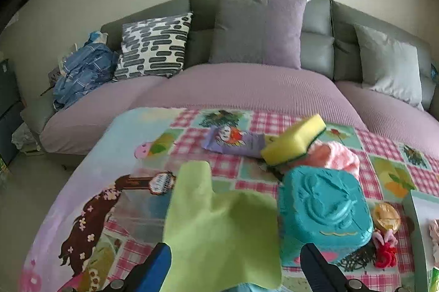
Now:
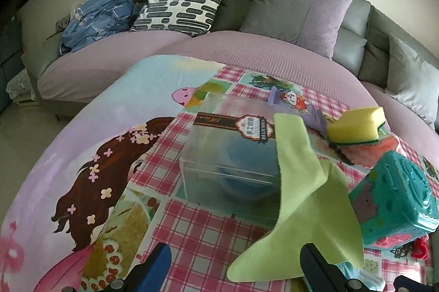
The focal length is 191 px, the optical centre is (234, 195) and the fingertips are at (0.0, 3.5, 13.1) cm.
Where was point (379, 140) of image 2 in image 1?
[308, 154]
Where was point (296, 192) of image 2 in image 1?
[177, 230]
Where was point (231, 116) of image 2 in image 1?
[147, 177]
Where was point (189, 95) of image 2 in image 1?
[147, 150]
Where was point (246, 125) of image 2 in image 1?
[156, 182]
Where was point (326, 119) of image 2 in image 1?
[268, 142]
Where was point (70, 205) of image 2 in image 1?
[69, 247]
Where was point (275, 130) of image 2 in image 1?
[175, 181]
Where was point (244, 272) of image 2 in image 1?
[166, 288]
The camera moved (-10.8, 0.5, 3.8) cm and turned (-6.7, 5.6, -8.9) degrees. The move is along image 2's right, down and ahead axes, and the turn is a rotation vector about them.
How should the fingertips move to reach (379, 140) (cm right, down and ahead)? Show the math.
In image 1: (308, 154)
Lens distortion: too large to triangulate
Estimated depth: about 19.3 cm
Right of the camera: about 19.3 cm
Down from the camera: about -7.2 cm
From the fingertips = (right, down, depth) - fingertips = (19.3, -7.2, 19.3) - (0.0, 3.5, 13.1) = (19.3, -10.7, 6.2) cm
Between the fingers? no
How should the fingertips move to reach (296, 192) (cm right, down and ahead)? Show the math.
In image 1: (177, 230)
Lens distortion: small
Without the rotation = (177, 230) rotated by (6.7, -5.6, 8.9) degrees = (154, 197)
Shift in x = 154 - 296 = -142 px
Pixels from centre = 154 - 234 = -80 px
Depth = (focal length * move right - pixels from centre * move ahead) / shift = (191 * (-10.8) - (-80) * 3.8) / (-142) = (-2062.8 - (-304)) / (-142) = -1758.8 / (-142) = 12.4 cm
Right of the camera: about 4.2 cm
Down from the camera: about -0.2 cm
From the fingertips = (right, down, depth) - fingertips = (4.2, -0.2, 12.4) - (0.0, 3.5, 13.1) = (4.2, -3.7, -0.7) cm
Between the fingers? no
